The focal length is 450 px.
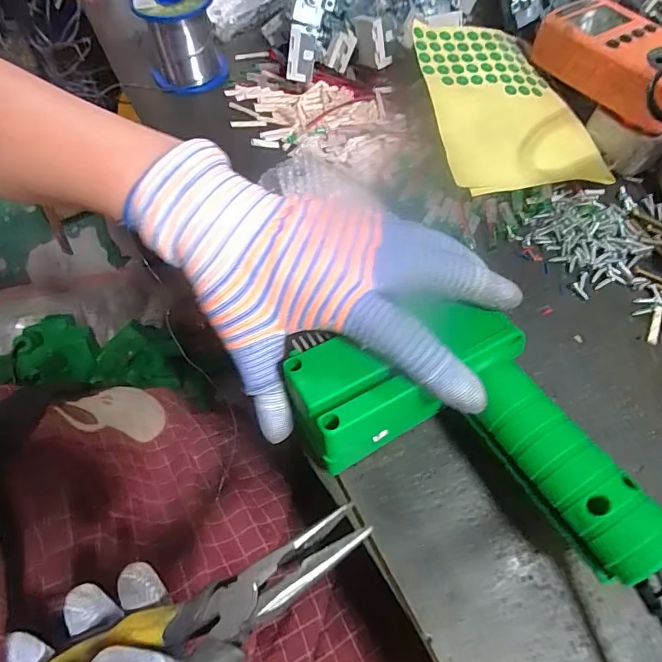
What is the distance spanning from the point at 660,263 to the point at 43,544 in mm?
410

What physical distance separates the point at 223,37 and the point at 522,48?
0.903 ft

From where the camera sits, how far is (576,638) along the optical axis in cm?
20.5

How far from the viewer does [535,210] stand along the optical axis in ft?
1.07

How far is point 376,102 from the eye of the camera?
38.4cm

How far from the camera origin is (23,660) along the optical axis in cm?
17.7

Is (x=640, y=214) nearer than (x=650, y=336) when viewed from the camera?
No

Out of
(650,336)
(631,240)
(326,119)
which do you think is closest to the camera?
(650,336)

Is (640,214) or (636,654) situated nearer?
(636,654)

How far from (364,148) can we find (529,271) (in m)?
0.16

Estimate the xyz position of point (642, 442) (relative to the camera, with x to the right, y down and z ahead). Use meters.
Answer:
(0.173, 0.062, 0.251)

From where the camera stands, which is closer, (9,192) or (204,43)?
(9,192)

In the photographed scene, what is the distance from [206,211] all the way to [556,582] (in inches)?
9.43

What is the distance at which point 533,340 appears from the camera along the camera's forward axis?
0.28m

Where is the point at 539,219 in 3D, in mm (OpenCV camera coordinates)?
(149, -80, 323)

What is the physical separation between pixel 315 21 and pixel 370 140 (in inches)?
5.10

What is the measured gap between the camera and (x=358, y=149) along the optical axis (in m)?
0.36

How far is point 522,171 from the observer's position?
32.4 centimetres

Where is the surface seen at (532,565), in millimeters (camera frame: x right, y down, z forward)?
(97, 113, 218)

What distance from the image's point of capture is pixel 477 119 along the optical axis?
33.4cm

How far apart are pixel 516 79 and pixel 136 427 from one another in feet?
1.32

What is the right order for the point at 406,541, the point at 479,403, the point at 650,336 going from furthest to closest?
the point at 650,336
the point at 406,541
the point at 479,403

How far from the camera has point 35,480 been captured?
0.841 feet
